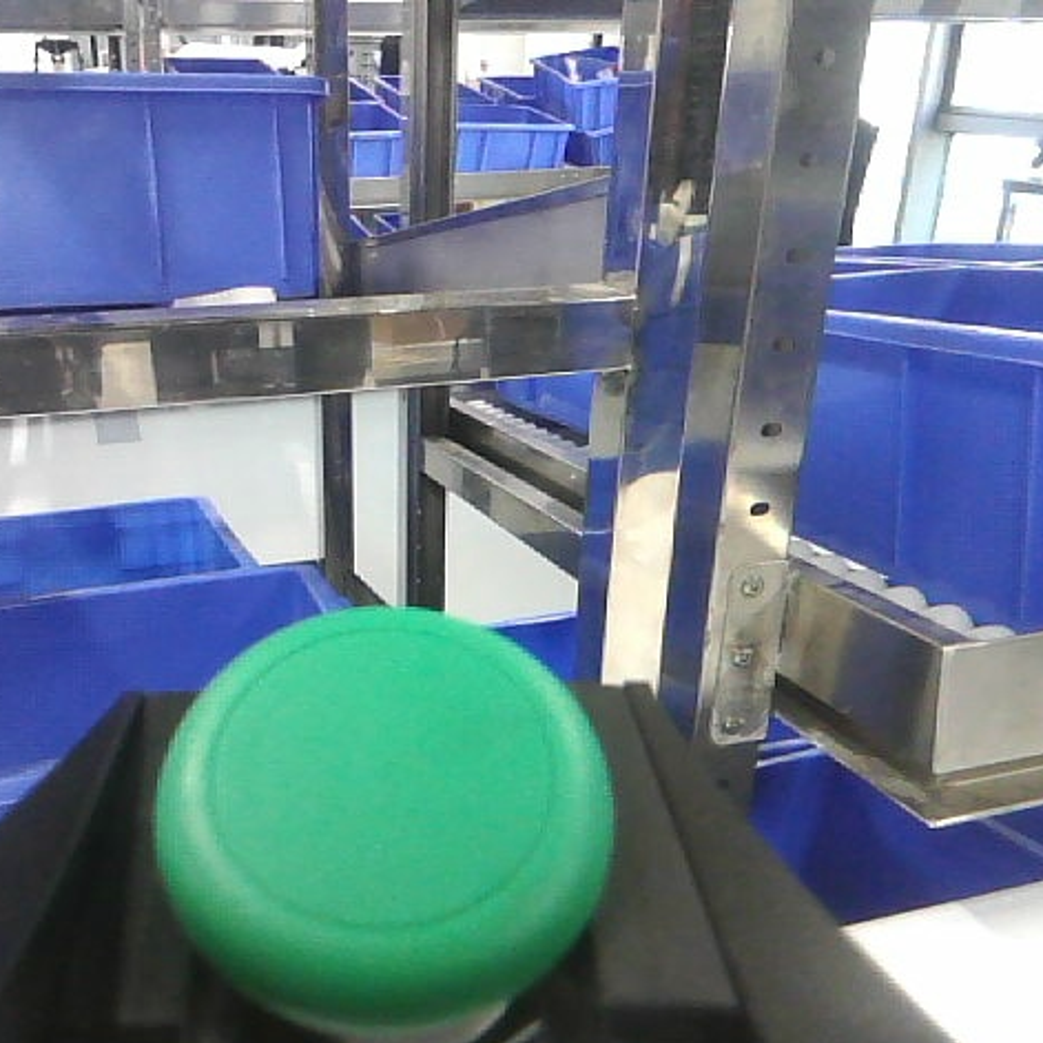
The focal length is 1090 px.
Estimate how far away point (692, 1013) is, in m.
0.07
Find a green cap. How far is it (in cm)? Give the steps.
Position in the image: (381, 818)
Edge pixels: (156, 819), (612, 819)
Size in the image = 612 - 156 = 456 px
Real size: about 3.5 cm
Distance from the camera = focal length * real size / size in the image = 1090 * 3.5 / 456 = 8.4 cm
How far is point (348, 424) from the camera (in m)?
1.25
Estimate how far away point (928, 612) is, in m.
0.67
